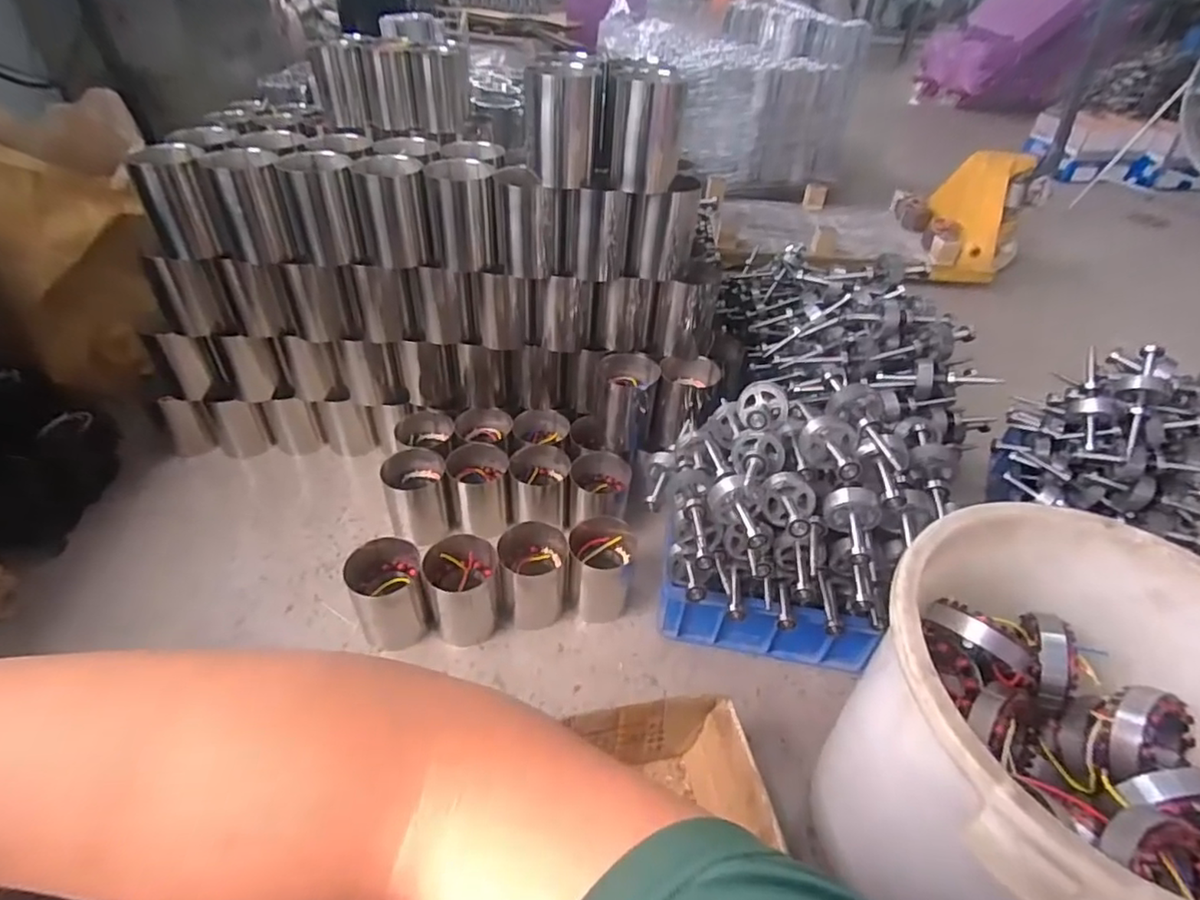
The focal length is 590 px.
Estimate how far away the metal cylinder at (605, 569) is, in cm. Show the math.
Endpoints: (601, 516), (601, 623)
Physical span ≈ 19.6 cm
Span in the image = 623 - 516 = 107 px
Depth = focal length · physical span / span in the image = 590 · 19.6 / 107 = 108.1 cm
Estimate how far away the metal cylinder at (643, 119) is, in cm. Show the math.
Endpoints: (649, 62), (645, 195)
Physical span ≈ 22.3 cm
Span in the image = √((649 - 645)² + (195 - 62)²) = 133 px
Depth = focal length · physical span / span in the image = 590 · 22.3 / 133 = 98.9 cm
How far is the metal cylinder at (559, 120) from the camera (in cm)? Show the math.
Endpoints: (564, 53), (563, 189)
Physical span ≈ 22.8 cm
Span in the image = √((564 - 563)² + (189 - 53)²) = 136 px
Depth = focal length · physical span / span in the image = 590 · 22.8 / 136 = 98.9 cm
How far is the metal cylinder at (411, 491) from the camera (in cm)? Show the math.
Endpoints: (418, 448), (418, 546)
Physical span ≈ 19.7 cm
Span in the image = 546 - 448 = 98 px
Depth = focal length · physical span / span in the image = 590 · 19.7 / 98 = 118.6 cm
